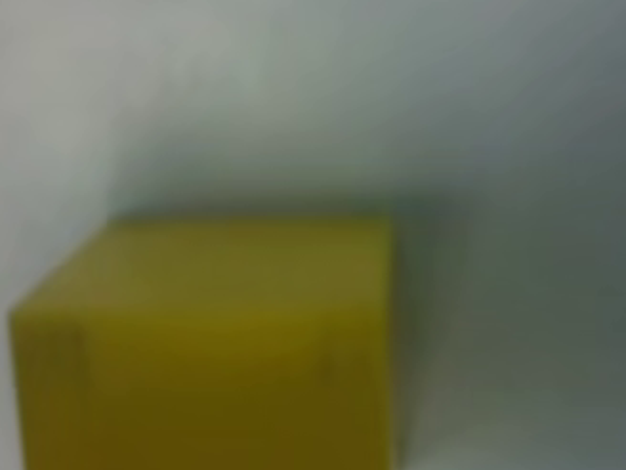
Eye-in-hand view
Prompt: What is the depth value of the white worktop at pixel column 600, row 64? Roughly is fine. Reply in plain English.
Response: It's 14 centimeters away.

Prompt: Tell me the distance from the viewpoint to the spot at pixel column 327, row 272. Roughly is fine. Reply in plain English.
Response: I'd say 13 centimeters.

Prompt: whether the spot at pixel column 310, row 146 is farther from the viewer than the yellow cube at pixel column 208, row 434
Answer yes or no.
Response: yes

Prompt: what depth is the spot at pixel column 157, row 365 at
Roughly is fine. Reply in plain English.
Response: It's 12 centimeters away.

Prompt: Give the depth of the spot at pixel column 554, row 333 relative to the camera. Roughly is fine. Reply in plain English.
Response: Around 15 centimeters.

